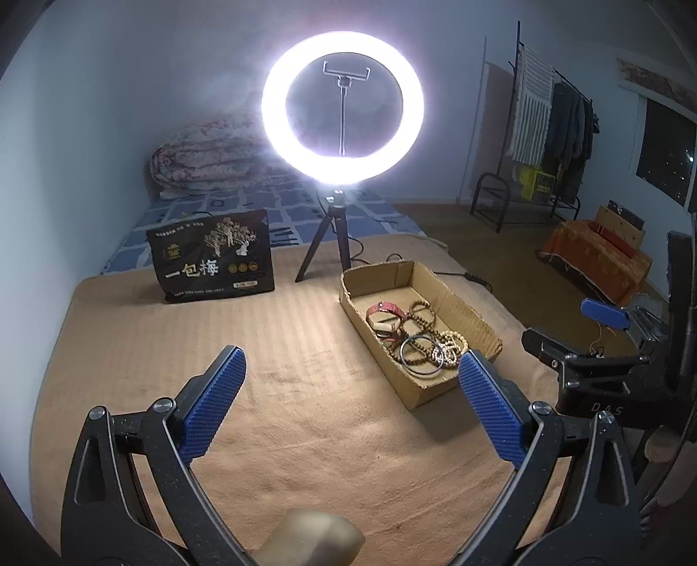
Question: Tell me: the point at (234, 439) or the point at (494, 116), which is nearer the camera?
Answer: The point at (234, 439)

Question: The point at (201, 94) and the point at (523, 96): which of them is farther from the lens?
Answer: The point at (523, 96)

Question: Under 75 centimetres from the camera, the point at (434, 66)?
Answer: No

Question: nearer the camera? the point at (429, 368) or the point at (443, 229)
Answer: The point at (429, 368)

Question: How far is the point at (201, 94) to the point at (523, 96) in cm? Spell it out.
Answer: Two hundred nine centimetres

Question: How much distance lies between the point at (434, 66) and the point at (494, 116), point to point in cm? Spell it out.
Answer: Seventy-four centimetres

